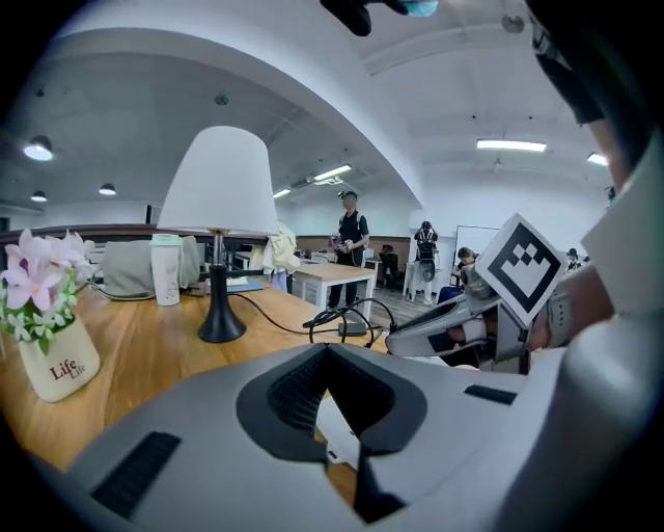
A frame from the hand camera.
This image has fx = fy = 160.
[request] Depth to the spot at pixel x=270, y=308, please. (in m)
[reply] Approximately 0.413 meters.
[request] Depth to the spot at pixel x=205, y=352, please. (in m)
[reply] Approximately 0.197 meters.
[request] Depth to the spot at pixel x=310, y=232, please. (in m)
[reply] Approximately 5.704 meters.
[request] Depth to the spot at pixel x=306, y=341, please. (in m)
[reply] Approximately 0.281 meters.
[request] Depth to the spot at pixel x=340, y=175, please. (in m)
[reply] Approximately 4.159 meters.
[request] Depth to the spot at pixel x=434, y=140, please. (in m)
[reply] Approximately 2.237 meters.
